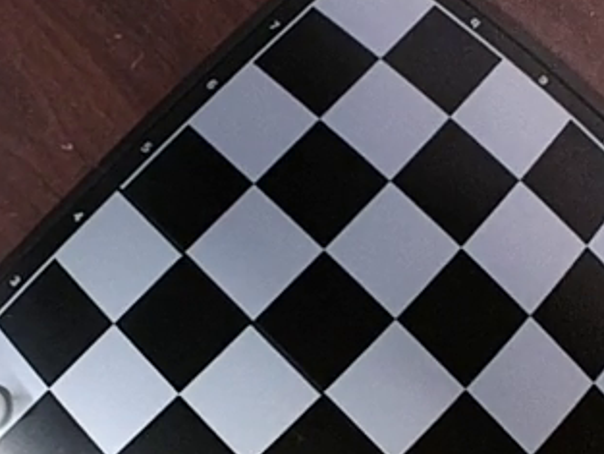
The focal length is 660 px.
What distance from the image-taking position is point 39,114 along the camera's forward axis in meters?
0.241

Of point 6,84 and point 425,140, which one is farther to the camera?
point 6,84

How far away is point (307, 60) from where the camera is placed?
8.86 inches

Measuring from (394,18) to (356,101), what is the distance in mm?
37

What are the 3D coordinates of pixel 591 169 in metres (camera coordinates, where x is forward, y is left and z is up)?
(0.214, -0.101, 0.021)

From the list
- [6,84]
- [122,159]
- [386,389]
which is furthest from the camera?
[6,84]

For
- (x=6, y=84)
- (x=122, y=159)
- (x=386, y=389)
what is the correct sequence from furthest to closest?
(x=6, y=84)
(x=122, y=159)
(x=386, y=389)

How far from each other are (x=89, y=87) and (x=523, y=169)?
16.4 cm

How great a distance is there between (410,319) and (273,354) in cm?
4.4

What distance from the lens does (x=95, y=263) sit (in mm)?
210

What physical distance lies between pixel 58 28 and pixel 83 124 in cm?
4.8

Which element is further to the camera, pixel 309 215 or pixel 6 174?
pixel 6 174

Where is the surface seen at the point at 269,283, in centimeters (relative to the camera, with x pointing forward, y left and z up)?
(20.7, 1.0, -1.8)

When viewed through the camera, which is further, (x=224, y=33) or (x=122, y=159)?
(x=224, y=33)

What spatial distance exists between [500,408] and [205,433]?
0.094 metres

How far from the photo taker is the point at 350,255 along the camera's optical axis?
20.9 centimetres

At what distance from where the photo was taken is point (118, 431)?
0.645ft

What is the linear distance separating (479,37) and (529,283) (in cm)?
8.8

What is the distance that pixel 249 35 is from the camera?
8.97 inches

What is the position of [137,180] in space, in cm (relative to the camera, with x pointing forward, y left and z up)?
(21.6, 5.5, 1.6)

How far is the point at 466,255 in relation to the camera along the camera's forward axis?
0.682ft

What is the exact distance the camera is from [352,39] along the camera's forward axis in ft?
0.743

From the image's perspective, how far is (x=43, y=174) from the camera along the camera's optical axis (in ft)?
0.772
